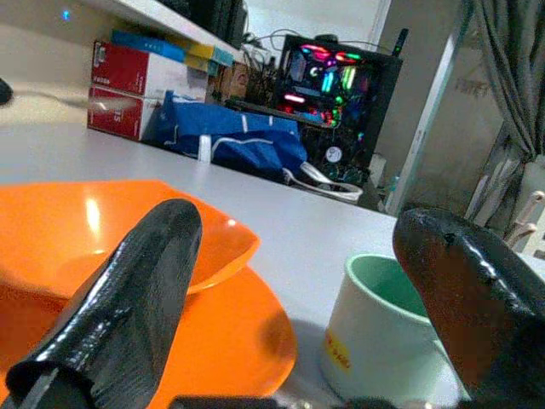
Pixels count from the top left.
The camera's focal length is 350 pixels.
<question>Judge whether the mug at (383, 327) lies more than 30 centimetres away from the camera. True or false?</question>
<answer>false</answer>
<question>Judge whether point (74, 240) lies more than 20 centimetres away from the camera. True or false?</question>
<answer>true</answer>
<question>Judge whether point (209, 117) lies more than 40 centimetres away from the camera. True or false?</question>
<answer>true</answer>
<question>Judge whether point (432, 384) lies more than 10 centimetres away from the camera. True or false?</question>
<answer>true</answer>
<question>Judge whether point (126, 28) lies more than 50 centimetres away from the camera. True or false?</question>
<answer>true</answer>
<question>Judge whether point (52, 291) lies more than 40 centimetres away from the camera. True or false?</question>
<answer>false</answer>
